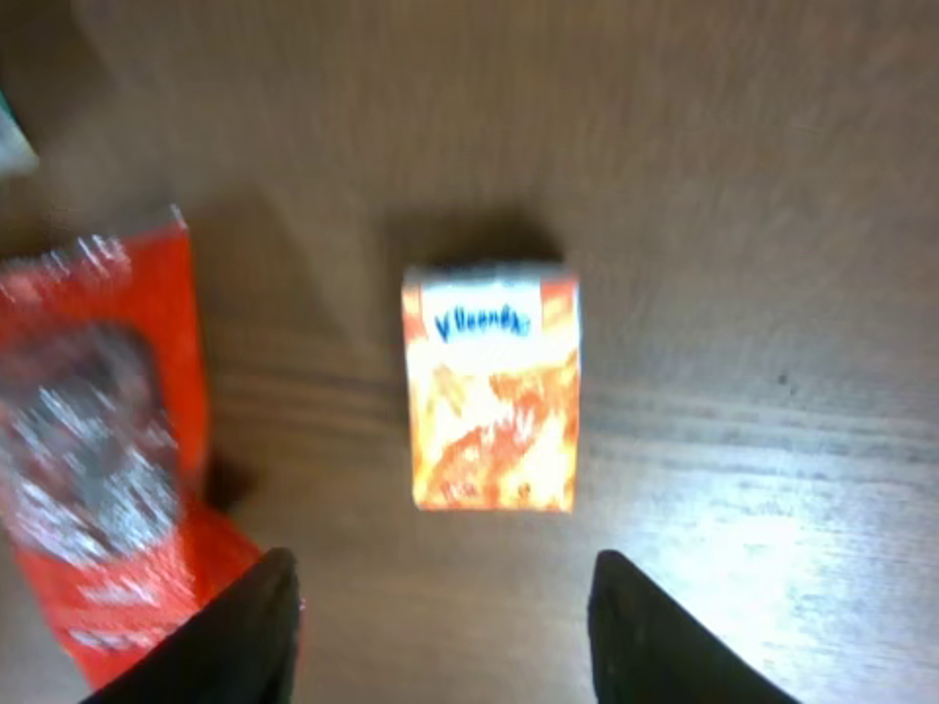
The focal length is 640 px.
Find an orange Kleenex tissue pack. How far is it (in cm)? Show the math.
Position in the image: (491, 319)
Edge pixels: (409, 388), (578, 388)
Apparent size = 578 - 409 = 169 px
Actual size ≈ 4.9 cm
Distance = focal length × actual size / apparent size = 640 × 4.9 / 169 = 18.6 cm
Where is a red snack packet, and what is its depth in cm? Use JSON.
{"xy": [57, 343], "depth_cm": 19.7}
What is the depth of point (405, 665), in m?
0.264
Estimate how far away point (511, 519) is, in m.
0.239
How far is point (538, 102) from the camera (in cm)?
19.6
